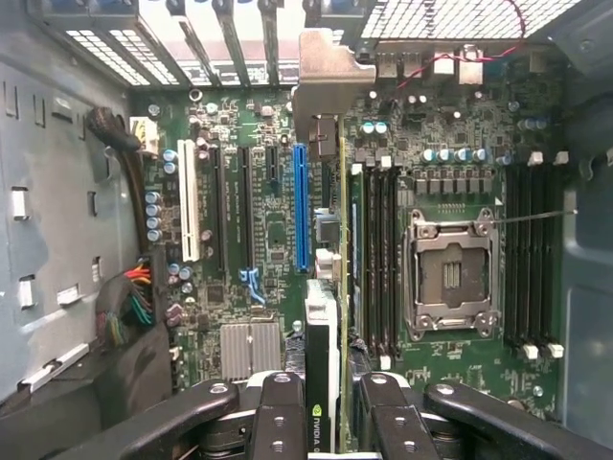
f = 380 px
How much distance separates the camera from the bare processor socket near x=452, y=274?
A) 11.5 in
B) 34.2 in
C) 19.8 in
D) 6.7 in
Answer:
A
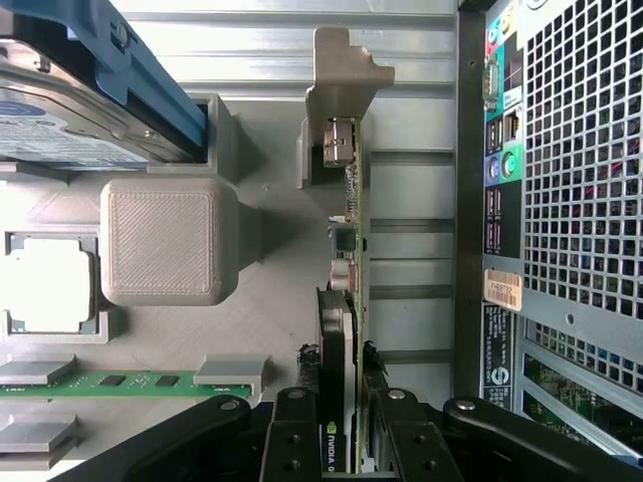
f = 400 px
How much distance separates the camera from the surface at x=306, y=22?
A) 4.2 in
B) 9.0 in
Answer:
B
